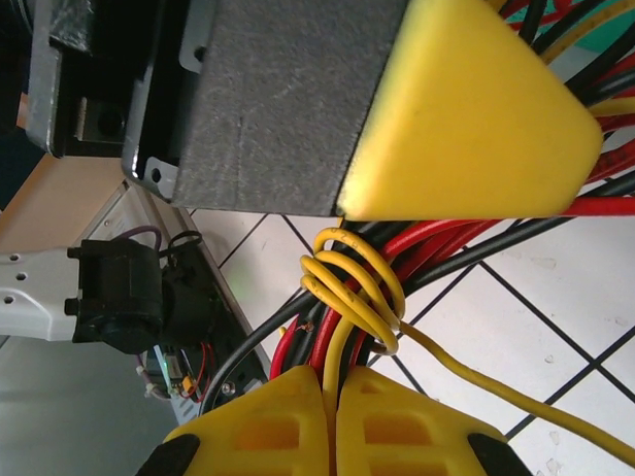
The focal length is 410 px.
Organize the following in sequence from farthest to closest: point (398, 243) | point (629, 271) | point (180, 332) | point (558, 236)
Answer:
point (180, 332)
point (558, 236)
point (629, 271)
point (398, 243)

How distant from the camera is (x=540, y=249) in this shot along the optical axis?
289mm

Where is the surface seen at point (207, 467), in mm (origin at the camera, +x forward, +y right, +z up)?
(56, -15, -32)

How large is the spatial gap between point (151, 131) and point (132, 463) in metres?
0.476

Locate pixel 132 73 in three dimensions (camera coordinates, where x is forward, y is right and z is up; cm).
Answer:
(8.1, -3.7, 3.3)

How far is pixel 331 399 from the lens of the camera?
0.074m

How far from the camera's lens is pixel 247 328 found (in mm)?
415

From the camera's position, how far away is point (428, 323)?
1.041 ft

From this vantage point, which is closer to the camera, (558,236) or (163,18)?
(163,18)

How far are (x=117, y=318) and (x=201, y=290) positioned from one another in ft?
0.418

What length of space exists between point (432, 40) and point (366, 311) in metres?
0.050

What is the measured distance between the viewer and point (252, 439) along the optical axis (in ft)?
0.228

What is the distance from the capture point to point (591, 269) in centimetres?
26.9

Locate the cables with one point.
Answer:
(352, 282)

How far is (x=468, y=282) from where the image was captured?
1.017 feet

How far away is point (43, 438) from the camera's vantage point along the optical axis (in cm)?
54.0

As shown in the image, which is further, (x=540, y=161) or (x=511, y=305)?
(x=511, y=305)

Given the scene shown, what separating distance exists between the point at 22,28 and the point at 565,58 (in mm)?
357
